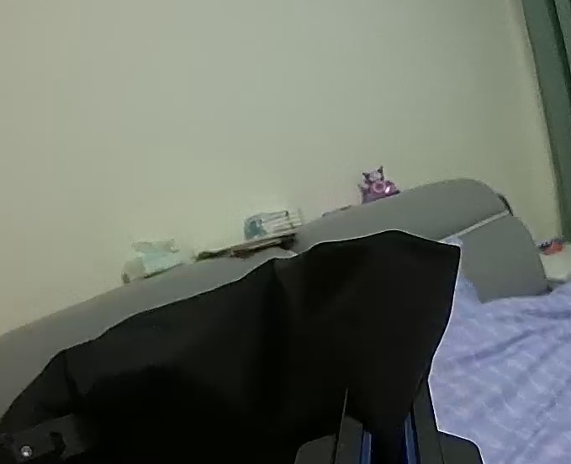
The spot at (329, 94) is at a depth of 169.2 cm.
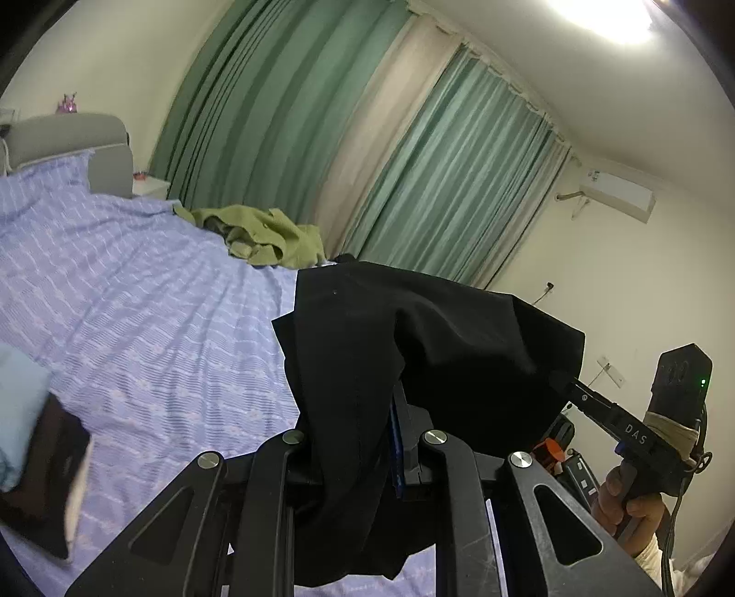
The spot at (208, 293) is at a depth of 74.4 cm.
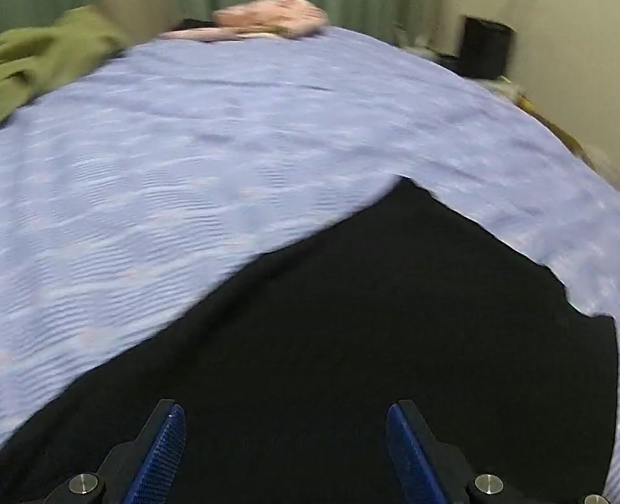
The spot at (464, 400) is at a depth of 22.8 cm.
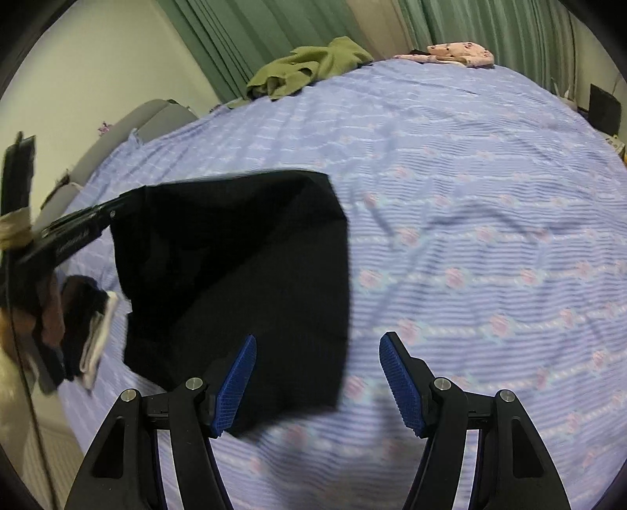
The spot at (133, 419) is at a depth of 5.0 cm.
